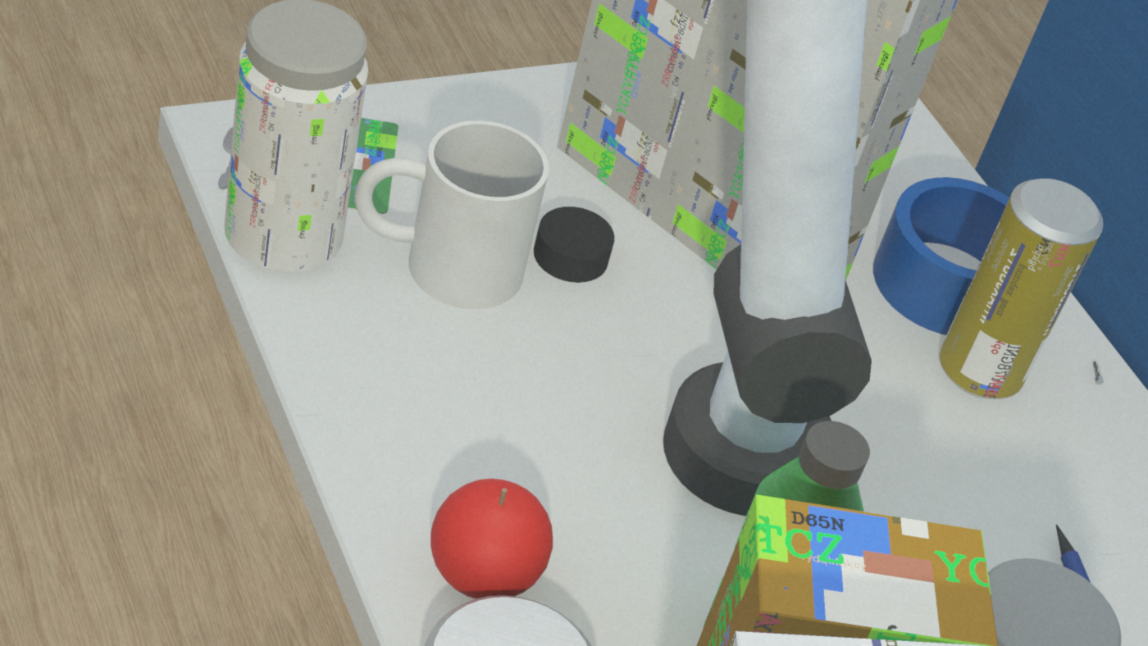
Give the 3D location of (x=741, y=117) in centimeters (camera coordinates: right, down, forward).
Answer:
(9.6, -11.8, 113.2)

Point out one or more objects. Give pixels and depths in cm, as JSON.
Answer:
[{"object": "jar", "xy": [295, 134], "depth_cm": 105.1}]

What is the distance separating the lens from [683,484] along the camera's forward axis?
3.498 ft

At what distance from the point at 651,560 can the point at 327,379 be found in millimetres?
204

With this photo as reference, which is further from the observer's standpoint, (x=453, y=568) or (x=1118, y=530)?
(x=1118, y=530)

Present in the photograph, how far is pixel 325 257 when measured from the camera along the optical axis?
3.704ft

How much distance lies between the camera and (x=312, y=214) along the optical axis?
109.5cm

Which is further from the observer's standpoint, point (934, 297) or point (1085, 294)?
point (1085, 294)

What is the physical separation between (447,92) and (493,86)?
32 mm

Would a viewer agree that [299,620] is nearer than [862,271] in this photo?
No

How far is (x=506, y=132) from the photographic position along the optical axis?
1.127m

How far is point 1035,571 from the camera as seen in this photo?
35.64 inches

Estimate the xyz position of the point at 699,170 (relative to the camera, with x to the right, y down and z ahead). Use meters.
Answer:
(0.075, -0.091, 1.174)

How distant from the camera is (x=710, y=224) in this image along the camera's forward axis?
1.188 metres

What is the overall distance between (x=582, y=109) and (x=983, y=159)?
0.497 m

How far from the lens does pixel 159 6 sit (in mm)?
2270

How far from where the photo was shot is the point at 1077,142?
1487mm

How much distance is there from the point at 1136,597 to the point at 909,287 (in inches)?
9.08
